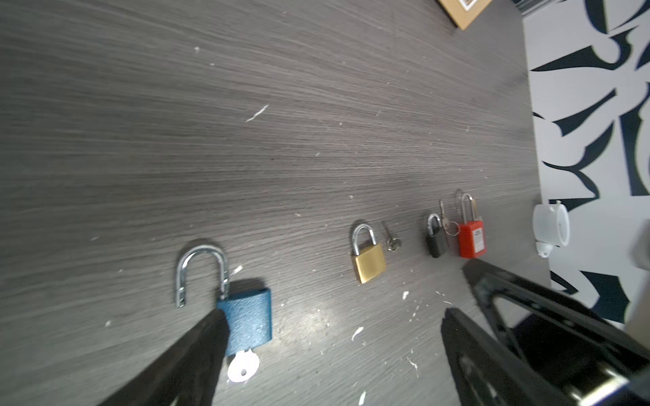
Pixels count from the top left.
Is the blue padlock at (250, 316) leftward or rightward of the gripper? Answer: Left
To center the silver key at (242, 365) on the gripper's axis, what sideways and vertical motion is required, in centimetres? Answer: Left: 6.4 centimetres / down: 8.8 centimetres
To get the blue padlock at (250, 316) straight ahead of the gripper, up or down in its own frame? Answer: Down
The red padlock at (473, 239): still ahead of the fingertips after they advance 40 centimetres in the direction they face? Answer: No
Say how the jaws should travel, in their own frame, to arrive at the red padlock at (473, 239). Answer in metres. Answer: Right: 0.202 metres / down: 0.110 metres / forward: 0.198 metres
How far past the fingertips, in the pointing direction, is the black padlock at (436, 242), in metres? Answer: 0.171 metres
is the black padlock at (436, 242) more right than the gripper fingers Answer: Yes
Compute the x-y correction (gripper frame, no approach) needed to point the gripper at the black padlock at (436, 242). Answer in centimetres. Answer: Right: 13.5 centimetres / down: 9.4 centimetres
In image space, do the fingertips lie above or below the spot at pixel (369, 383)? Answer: Above
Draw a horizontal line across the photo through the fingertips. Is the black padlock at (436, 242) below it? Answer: No
